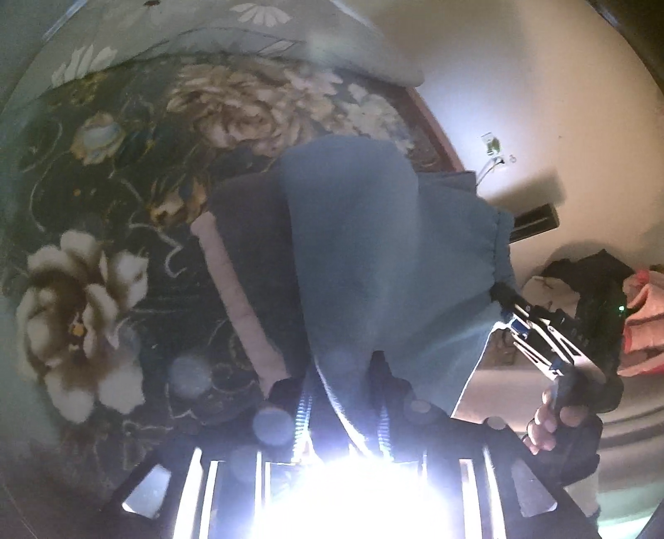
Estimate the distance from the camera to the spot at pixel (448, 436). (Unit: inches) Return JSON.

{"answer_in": 2.5}

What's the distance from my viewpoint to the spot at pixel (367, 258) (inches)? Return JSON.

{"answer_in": 4.2}

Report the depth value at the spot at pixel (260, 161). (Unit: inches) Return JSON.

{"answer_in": 9.9}

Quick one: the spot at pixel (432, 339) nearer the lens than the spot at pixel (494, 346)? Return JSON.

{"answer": true}

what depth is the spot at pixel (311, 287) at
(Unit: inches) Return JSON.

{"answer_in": 4.3}

